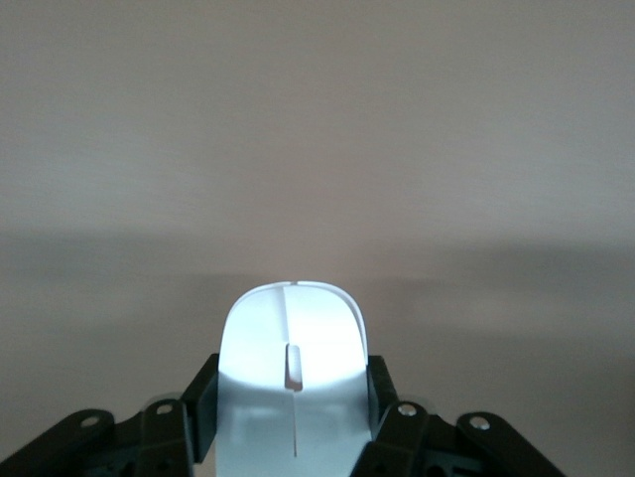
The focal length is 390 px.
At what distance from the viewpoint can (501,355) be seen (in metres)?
0.239

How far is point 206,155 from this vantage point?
23.8 centimetres

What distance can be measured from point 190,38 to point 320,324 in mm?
200

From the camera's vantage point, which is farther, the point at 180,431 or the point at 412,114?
the point at 412,114

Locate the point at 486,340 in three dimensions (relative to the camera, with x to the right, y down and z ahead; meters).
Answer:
(0.104, 0.061, 0.239)

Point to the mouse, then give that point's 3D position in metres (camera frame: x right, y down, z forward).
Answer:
(293,372), at (-0.009, 0.044, 0.130)

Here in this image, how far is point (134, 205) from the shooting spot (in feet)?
0.789

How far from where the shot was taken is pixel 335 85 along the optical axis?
0.235 meters

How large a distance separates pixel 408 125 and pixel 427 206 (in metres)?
0.050

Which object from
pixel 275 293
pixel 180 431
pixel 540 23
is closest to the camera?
pixel 180 431

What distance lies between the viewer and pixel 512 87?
9.15 inches

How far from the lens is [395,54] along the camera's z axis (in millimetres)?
233

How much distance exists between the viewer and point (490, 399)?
0.241m

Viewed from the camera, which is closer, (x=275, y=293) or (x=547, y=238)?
(x=275, y=293)

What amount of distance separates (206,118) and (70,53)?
0.309 feet

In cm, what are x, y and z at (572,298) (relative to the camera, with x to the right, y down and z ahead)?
(15.7, 3.5, 23.7)

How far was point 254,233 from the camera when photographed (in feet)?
0.786

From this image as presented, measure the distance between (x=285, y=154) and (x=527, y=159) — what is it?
0.487ft
